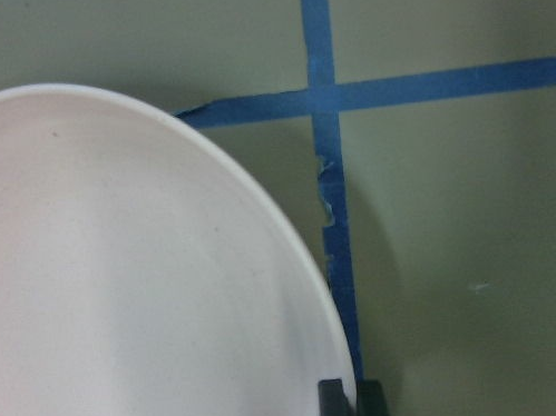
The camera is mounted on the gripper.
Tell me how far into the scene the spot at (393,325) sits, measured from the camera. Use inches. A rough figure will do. ~8 in.
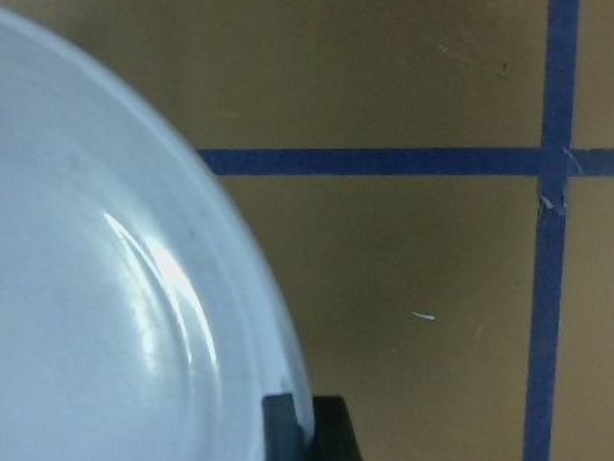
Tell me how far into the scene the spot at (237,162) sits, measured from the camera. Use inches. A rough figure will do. ~10 in.
